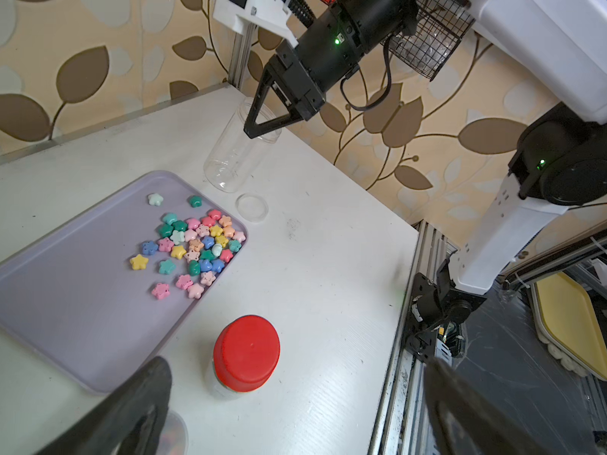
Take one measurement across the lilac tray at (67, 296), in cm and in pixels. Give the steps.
True span ≈ 21.9 cm
Edge pixels: (60, 227), (180, 323)
Span in pixels = √((180 - 60)² + (323 - 227)²) = 154 px
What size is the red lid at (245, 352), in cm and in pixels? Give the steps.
True span ≈ 6.7 cm
Edge pixels: (217, 338), (274, 367)
Span in pixels = √((274 - 217)² + (367 - 338)²) = 64 px
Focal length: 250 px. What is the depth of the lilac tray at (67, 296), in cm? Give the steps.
Distance = focal length × true span / span in pixels = 250 × 21.9 / 154 = 35.6 cm
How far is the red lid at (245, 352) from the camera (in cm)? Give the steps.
Distance = focal length × true span / span in pixels = 250 × 6.7 / 64 = 26.2 cm
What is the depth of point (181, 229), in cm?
44.3
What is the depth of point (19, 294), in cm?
31.9
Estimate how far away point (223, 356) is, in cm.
25.6
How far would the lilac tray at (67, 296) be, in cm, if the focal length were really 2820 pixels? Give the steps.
Distance = focal length × true span / span in pixels = 2820 × 21.9 / 154 = 401.0 cm
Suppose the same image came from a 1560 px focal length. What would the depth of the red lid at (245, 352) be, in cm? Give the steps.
Distance = focal length × true span / span in pixels = 1560 × 6.7 / 64 = 163.3 cm
